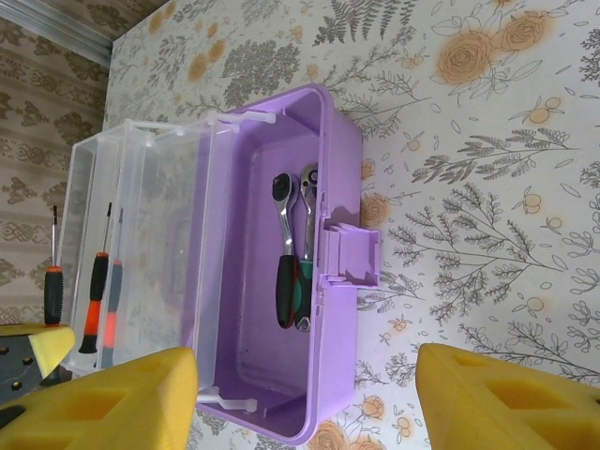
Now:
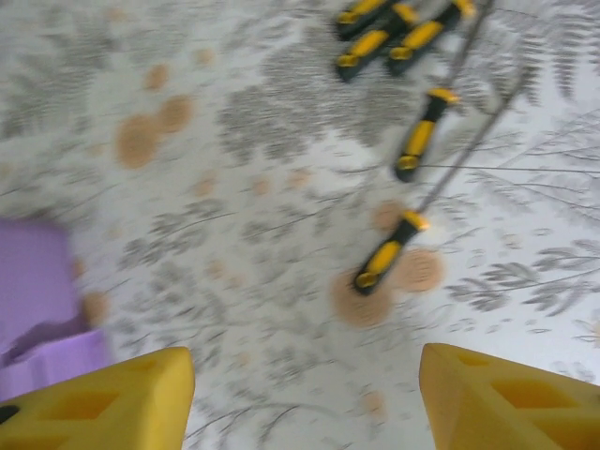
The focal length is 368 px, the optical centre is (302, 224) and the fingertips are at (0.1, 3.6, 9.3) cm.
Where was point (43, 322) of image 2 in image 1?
[342, 205]
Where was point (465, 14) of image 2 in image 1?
out of view
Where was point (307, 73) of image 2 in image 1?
out of view
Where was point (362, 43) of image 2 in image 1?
out of view
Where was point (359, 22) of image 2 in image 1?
out of view
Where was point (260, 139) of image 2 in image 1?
out of view
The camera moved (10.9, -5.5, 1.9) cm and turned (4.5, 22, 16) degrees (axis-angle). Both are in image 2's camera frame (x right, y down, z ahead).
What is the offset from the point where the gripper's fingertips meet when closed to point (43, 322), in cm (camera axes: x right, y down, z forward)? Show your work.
Same point in image 1: (342, 205)
Lens distortion: small
With the camera's turn undone = (342, 205) rotated by (-4.5, -22, -16) degrees = (197, 243)
Shift in x = 197 - 43 = 154 px
Pixels from centre = 197 - 302 = -105 px
Depth = (focal length * move right - pixels from centre * move ahead) / shift = (368 * 10.9 - (-105) * 1.9) / 154 = (4011.2 - (-199.5)) / 154 = 4210.7 / 154 = 27.3 cm
Right of the camera ~ -19.6 cm
Down from the camera ~ 7.3 cm
From the fingertips = (right, down, depth) - fingertips = (-19.6, 7.3, 27.3) - (0.1, 3.6, 9.3) = (-19.7, 3.7, 18.0) cm
Would closing now pinch that exact spot? no
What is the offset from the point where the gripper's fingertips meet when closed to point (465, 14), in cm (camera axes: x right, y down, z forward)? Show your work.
Same point in image 1: out of view, so can't triangulate
Depth ~ 22.6 cm
Right of the camera ~ 10.2 cm
Down from the camera ~ -13.1 cm
From the fingertips = (right, down, depth) - fingertips = (10.2, -13.1, 22.6) - (0.1, 3.6, 9.3) = (10.1, -16.7, 13.3) cm
Would closing now pinch that exact spot? no
